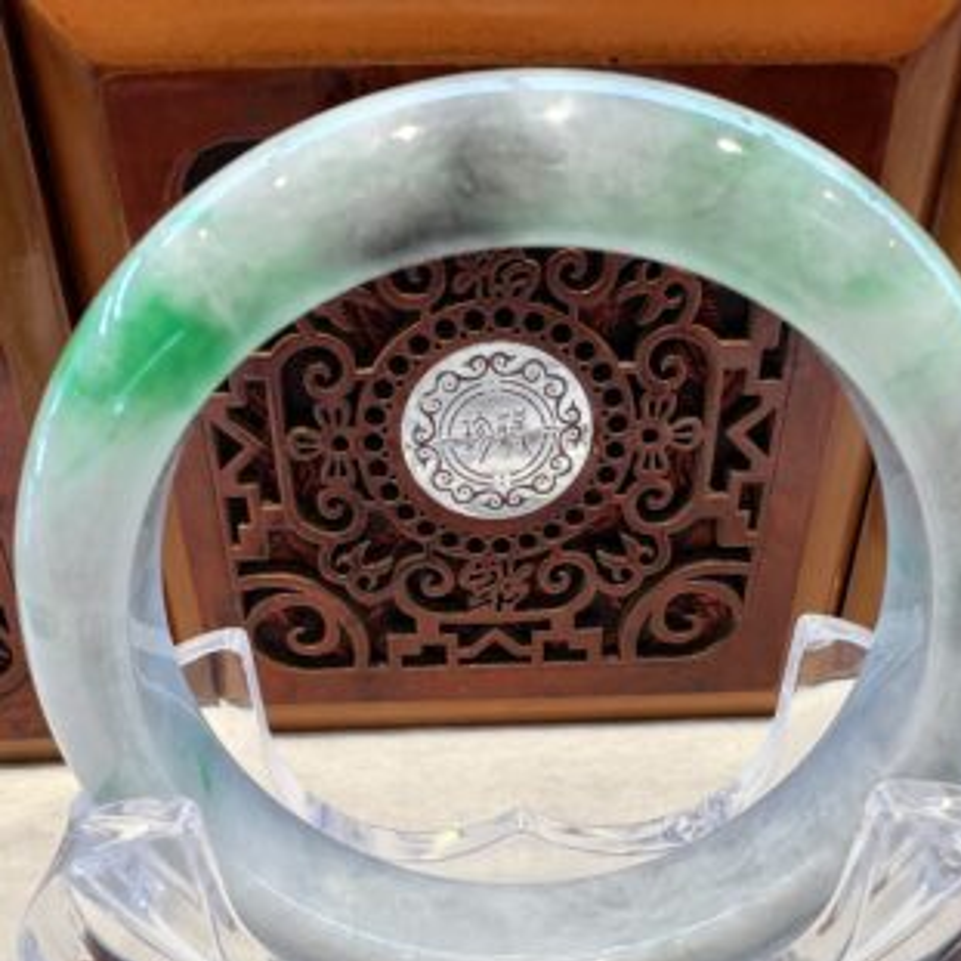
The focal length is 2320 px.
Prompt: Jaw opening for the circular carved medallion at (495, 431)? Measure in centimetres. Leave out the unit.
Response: 1.8

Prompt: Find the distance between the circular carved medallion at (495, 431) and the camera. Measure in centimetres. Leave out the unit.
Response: 21.6

